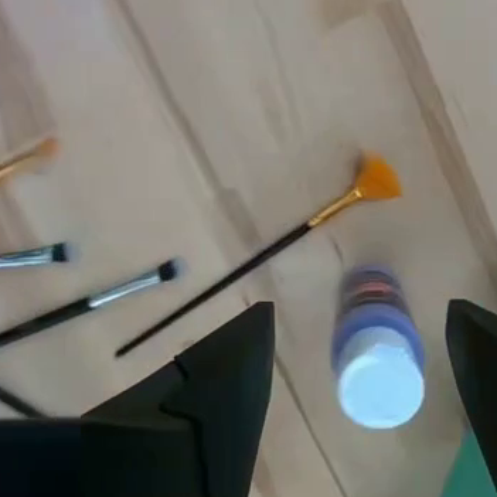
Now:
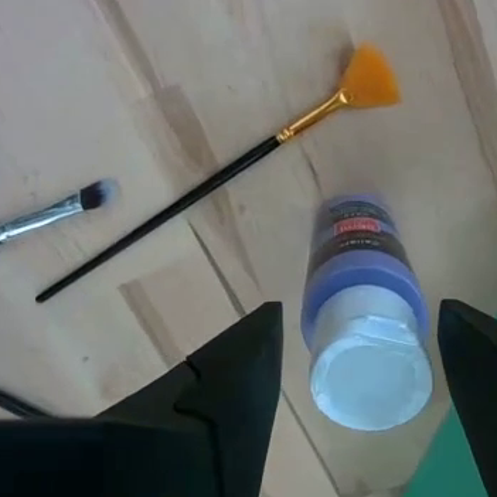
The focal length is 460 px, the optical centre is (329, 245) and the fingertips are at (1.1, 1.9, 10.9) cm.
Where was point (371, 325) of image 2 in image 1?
[380, 349]
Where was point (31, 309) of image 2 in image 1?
[111, 363]
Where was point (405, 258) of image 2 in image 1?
[408, 311]
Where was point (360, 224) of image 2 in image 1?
[373, 287]
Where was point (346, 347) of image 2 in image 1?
[362, 364]
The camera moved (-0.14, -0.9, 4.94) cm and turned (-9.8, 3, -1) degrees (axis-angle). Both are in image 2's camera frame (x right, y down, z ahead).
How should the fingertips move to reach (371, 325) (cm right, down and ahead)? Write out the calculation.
Match in image 1: (380, 349)
Lens distortion: small
Corrected for the turn = (380, 349) rotated by (9.8, -3, 1) degrees = (354, 269)
Parallax in y = 269 - 325 = -56 px
Pixels from centre = 269 - 245 = 24 px
Depth = (focal length * move down - pixels from centre * move ahead) / parallax = (460 * (-0.9) - 24 * 4.94) / (-56) = (-414 - 118.56) / (-56) = -532.56 / (-56) = 9.5 cm
Right of the camera = (x - centre x) * depth / focal length = (371 - 329) * 9.5 / 460 = 0.9 cm
Down from the camera = (y - centre y) * depth / focal length = (325 - 245) * 9.5 / 460 = 1.7 cm
Offset = (right, down, depth) - fingertips = (0.9, 1.7, 9.5) - (1.1, 1.9, 10.9) = (-0.2, -0.2, -1.4) cm
Between the fingers? yes
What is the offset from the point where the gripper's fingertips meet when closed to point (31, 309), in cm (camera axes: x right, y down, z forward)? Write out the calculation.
Match in image 1: (111, 363)
Lens distortion: small
Corrected for the turn = (111, 363) rotated by (9.8, -3, 1) degrees = (86, 280)
Parallax in x = 86 - 31 = 55 px
Pixels from centre = 86 - 329 = -243 px
Depth = (focal length * move right - pixels from centre * move ahead) / parallax = (460 * (-0.14) - (-243) * 4.94) / 55 = (-64.4 - (-1200.42)) / 55 = 1136.02 / 55 = 20.7 cm
Right of the camera ~ -13.6 cm
Down from the camera ~ 2.9 cm
Offset = (right, down, depth) - fingertips = (-13.6, 2.9, 20.7) - (1.1, 1.9, 10.9) = (-14.7, 1.0, 9.8) cm
Between the fingers? no
